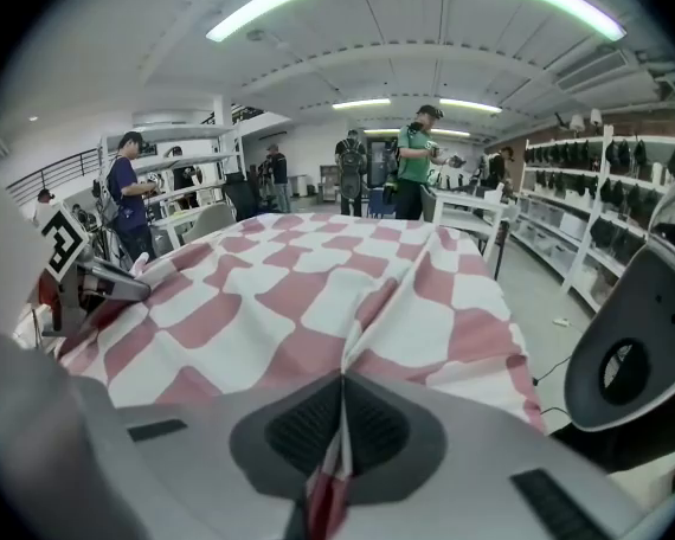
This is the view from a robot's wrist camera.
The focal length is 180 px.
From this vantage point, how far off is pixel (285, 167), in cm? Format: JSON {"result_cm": 362.8}
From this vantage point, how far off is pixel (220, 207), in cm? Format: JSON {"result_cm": 122.4}
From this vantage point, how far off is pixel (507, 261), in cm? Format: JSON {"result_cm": 182.7}
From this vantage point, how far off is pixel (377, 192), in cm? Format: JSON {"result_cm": 291.4}
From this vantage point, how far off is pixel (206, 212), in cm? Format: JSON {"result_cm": 112.8}
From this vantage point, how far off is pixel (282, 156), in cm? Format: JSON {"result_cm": 351.4}
